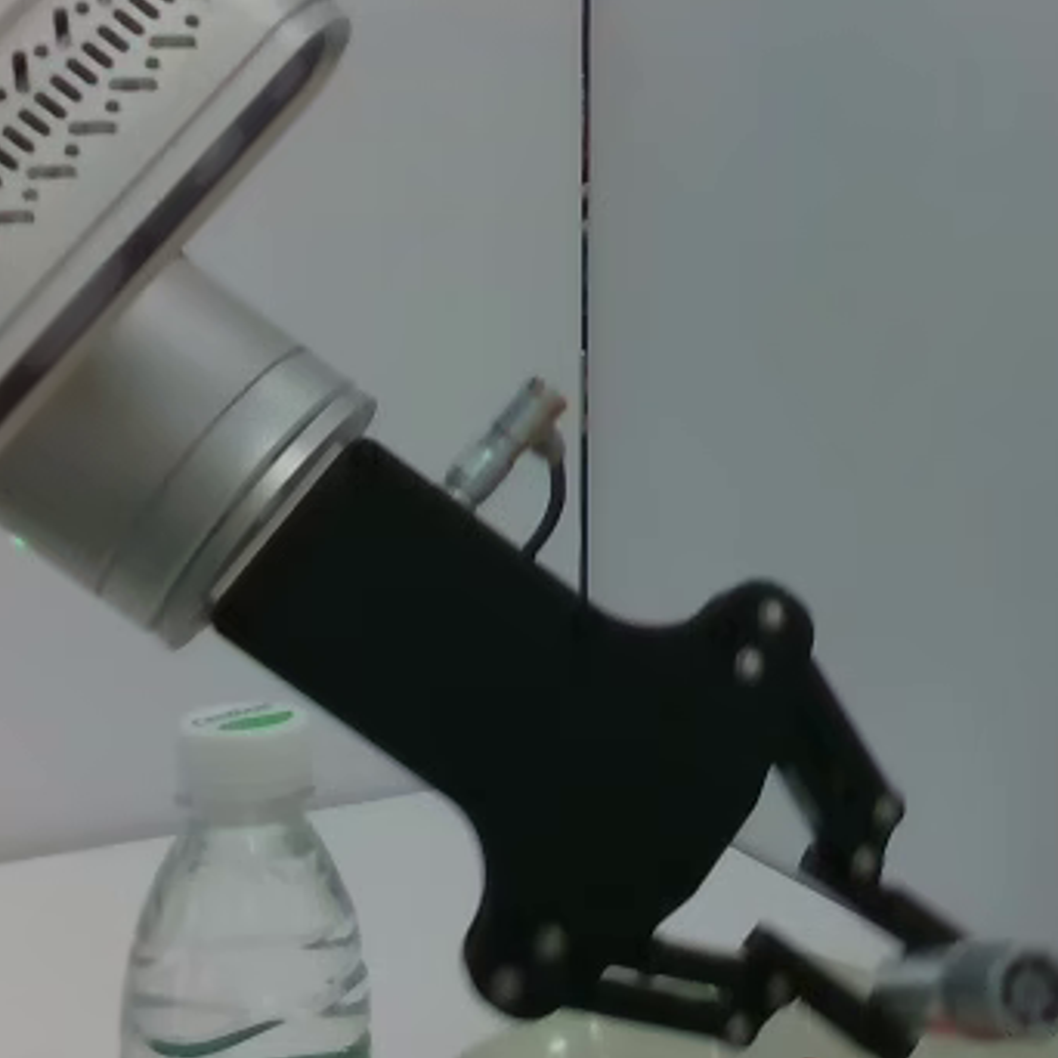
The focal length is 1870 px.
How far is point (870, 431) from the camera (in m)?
0.790
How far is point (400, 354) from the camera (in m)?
0.939
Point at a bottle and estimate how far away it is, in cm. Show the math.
Location: (245, 1056)
Edge pixels: (134, 941), (357, 941)
Size in the image = 357 - 134 = 223 px
True size ≈ 5.2 cm
Depth = focal length · true size / size in the image = 1870 · 5.2 / 223 = 43.6 cm
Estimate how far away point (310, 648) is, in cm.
32.8
